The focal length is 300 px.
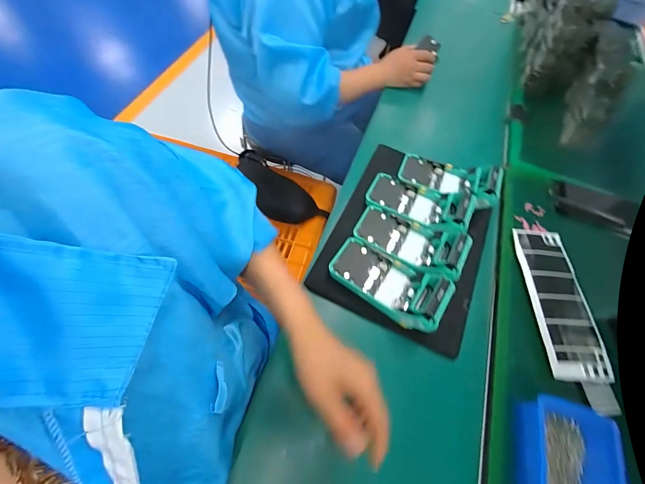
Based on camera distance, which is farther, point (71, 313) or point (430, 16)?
point (430, 16)

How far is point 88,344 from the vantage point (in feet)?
0.481

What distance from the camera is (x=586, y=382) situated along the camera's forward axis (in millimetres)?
417

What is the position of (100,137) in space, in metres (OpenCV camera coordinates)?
(-0.133, -0.063, 0.177)

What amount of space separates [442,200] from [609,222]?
0.344 meters

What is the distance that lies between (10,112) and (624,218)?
2.794ft

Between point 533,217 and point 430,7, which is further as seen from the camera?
point 430,7

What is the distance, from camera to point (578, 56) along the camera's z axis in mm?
746

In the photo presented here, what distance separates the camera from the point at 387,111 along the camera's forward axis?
0.696 m

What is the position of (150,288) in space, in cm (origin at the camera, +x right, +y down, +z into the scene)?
(-9.7, 2.6, 16.7)

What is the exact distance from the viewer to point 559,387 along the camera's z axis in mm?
413

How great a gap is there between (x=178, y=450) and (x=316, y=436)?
0.487 metres

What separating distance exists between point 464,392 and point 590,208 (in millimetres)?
463

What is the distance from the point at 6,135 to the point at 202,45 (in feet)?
7.183

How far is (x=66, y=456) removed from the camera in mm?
150

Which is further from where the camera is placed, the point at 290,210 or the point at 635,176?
the point at 635,176

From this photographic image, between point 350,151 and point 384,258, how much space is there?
442 mm

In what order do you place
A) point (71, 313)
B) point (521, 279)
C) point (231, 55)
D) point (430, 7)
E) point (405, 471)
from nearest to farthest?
1. point (71, 313)
2. point (521, 279)
3. point (405, 471)
4. point (231, 55)
5. point (430, 7)

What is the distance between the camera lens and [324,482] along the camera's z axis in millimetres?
529

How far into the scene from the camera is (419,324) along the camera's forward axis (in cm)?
40.0

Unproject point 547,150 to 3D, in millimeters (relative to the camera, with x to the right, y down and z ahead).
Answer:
(886, -358, 1163)

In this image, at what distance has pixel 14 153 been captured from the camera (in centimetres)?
14.2

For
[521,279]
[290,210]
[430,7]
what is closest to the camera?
[521,279]
